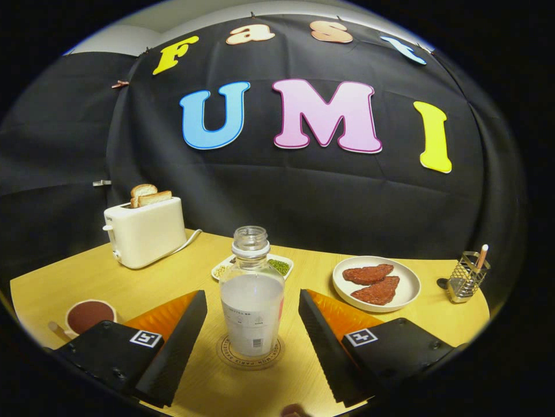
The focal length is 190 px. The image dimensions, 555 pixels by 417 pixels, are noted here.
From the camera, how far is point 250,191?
2.077ft

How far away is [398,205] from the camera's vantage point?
1.732ft

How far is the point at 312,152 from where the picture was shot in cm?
56.3

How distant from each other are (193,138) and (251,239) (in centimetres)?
68.1

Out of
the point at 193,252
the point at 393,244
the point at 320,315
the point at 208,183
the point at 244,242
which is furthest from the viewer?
the point at 208,183

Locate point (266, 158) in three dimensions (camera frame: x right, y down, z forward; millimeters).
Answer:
(-32, -185, 599)

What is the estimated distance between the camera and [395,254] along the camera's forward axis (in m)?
0.556

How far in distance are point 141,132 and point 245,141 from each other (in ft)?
1.922

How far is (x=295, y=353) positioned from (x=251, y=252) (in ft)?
0.601

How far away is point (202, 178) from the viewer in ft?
2.187

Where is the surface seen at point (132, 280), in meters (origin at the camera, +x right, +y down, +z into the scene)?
(-0.313, 0.180, 0.294)

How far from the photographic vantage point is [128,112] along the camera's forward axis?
0.689m

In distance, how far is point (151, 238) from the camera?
38.6cm

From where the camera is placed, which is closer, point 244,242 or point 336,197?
point 244,242

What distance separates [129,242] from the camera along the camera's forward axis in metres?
0.332

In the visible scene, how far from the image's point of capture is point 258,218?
645 millimetres

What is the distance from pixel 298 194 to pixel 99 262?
0.657 meters

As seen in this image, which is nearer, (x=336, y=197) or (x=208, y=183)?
(x=336, y=197)

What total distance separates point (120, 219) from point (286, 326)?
413 mm

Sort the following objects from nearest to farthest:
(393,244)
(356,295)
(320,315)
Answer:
(320,315), (356,295), (393,244)

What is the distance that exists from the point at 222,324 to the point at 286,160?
0.533m

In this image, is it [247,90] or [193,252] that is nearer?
[193,252]

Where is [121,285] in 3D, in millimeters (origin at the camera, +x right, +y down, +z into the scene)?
(-326, 186, 267)
